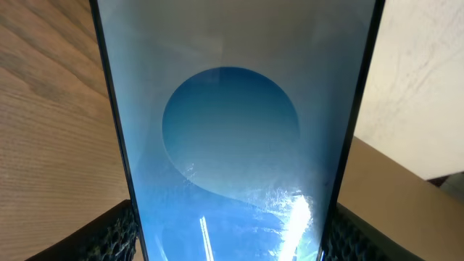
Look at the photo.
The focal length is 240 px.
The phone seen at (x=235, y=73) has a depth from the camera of 0.069 m.
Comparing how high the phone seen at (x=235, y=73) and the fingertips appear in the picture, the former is higher.
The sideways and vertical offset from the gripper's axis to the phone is 0.002 m to the right and 0.057 m up.
